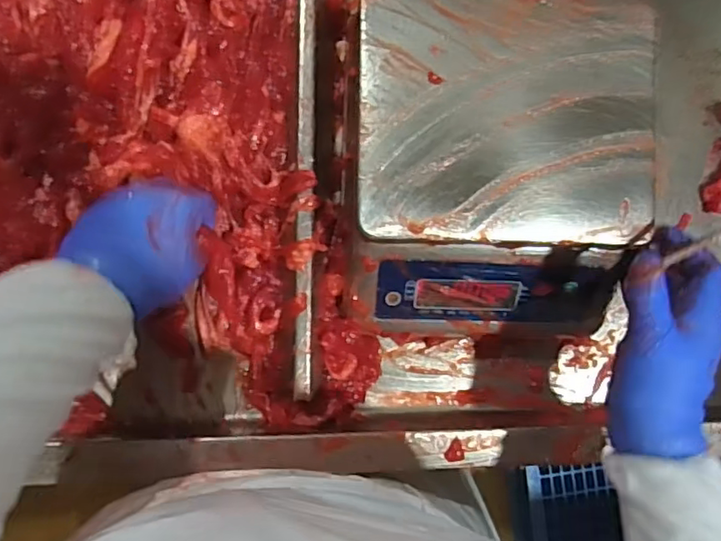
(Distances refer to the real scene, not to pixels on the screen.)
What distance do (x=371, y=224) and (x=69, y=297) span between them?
8.05 inches

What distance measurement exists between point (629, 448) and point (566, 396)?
155mm

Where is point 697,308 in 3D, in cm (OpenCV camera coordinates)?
(23.3, 2.7, 39.4)

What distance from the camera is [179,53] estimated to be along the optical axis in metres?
0.51

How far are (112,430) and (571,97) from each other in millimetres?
460

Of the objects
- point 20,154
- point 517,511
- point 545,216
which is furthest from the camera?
point 517,511

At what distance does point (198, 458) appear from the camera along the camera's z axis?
0.48 m

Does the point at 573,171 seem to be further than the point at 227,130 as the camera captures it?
No

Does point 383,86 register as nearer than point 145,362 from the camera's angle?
Yes

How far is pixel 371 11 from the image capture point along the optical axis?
43.4cm

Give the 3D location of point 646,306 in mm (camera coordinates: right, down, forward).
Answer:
(192, 24, 385)

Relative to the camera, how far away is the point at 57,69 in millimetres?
489

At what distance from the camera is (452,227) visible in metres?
0.42

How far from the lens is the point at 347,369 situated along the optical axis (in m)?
0.51

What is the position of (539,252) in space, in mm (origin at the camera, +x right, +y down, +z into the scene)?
(142, -14, 457)

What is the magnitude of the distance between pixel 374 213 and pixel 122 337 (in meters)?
0.19

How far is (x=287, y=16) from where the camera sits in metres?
0.51

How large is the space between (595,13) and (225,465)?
458mm

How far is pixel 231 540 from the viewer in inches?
8.91

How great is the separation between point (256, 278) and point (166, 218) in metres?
0.10

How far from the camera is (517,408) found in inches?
21.19

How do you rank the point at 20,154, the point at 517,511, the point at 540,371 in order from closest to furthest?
the point at 20,154 < the point at 540,371 < the point at 517,511

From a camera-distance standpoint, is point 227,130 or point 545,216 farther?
point 227,130
